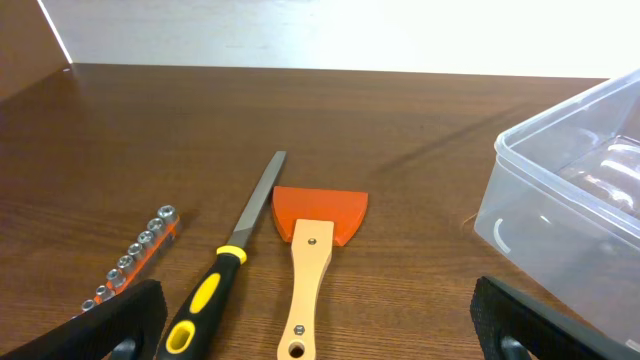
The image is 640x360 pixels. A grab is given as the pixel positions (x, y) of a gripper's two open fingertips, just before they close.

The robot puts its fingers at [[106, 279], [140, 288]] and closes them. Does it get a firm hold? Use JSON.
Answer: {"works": true}

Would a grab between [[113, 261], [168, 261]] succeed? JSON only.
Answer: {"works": true}

